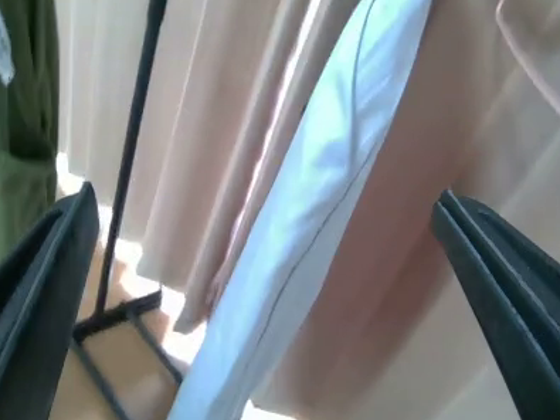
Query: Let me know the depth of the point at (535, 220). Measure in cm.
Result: 57.0
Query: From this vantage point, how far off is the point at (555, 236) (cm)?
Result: 56.2
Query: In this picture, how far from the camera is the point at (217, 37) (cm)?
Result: 71.6
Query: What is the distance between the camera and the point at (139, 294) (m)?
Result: 1.085
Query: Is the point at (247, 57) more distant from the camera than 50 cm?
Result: yep
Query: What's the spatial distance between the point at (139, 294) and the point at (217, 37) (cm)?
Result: 64.6
